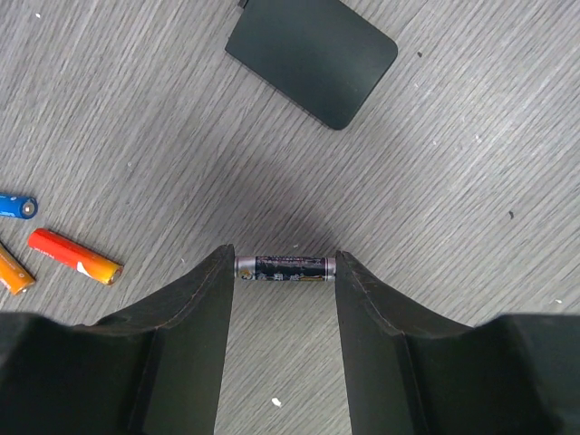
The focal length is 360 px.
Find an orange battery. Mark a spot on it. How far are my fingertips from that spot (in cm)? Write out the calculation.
Where the fingertips would meet: at (284, 260), depth ≈ 14.9 cm
Orange battery: at (47, 242), depth ≈ 16.1 cm
Forward = object depth − fingertip depth = 16.1 − 14.9 = 1.2 cm
Right of the fingertips ≈ -10.9 cm
Down from the fingertips ≈ -0.6 cm
Total distance = √(forward² + right² + down²) = √(1.2² + (-10.9)² + (-0.6)²) = 11.0 cm
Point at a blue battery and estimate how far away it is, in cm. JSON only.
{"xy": [23, 207], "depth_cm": 16.0}
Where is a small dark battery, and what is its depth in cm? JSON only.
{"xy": [250, 267], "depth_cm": 15.3}
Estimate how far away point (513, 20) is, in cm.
12.4
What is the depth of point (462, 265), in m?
0.146
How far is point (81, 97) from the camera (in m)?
0.152
